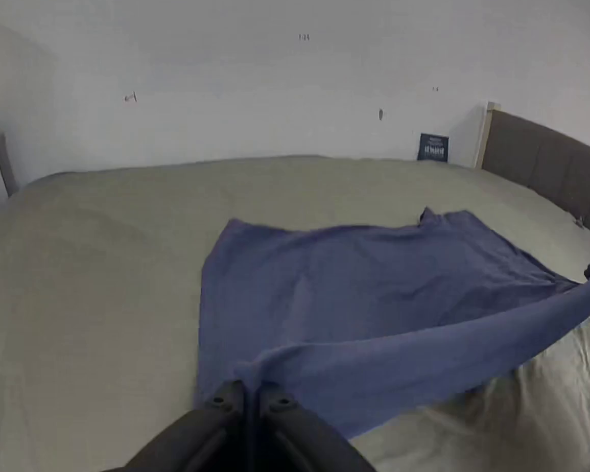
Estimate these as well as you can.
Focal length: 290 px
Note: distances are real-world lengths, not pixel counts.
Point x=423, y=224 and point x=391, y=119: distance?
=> About 76.0 cm
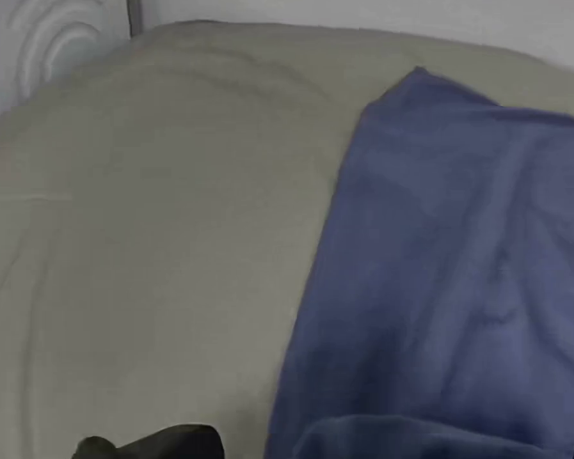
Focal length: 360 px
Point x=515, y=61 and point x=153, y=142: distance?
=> About 78.0 cm
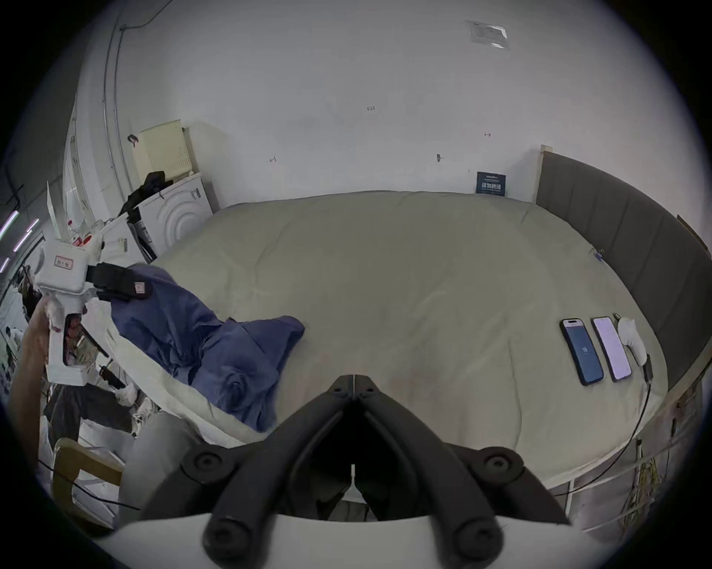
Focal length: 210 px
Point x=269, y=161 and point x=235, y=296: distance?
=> About 106.9 cm
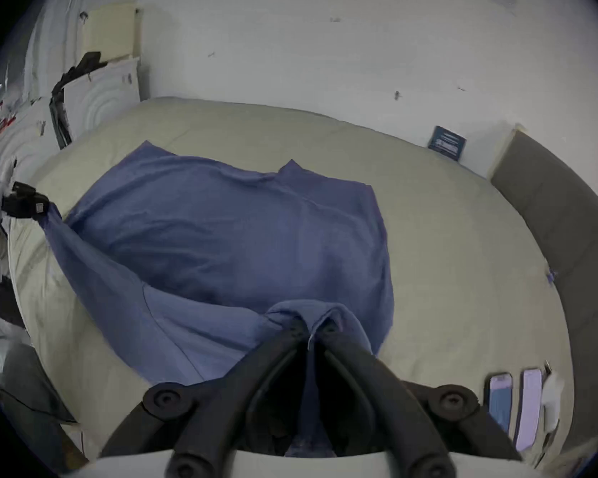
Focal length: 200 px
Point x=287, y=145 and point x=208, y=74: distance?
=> About 86.6 cm
